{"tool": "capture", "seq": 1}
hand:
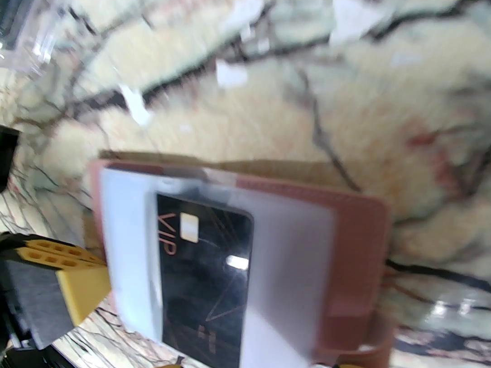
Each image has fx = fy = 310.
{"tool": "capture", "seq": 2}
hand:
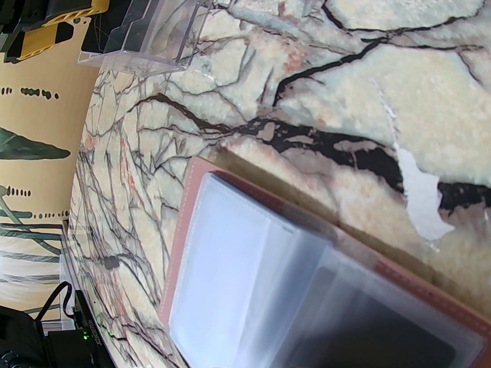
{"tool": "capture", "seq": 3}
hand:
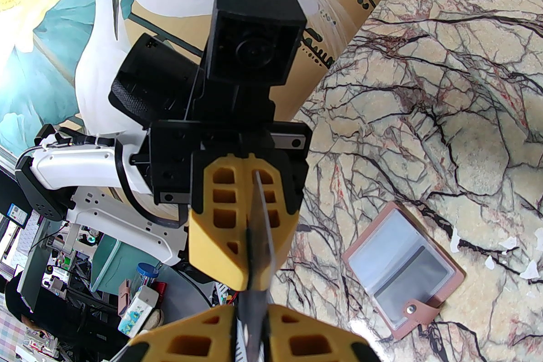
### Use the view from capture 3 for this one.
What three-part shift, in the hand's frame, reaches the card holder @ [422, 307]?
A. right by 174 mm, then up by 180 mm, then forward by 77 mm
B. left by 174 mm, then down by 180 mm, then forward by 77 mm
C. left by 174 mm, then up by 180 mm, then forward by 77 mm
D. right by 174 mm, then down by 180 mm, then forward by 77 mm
D

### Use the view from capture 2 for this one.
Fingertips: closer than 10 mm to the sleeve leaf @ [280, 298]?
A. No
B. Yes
A

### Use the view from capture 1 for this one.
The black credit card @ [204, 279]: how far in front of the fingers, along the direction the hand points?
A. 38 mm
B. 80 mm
A

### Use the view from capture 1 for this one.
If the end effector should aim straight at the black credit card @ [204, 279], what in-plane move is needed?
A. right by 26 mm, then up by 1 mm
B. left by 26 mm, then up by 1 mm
B

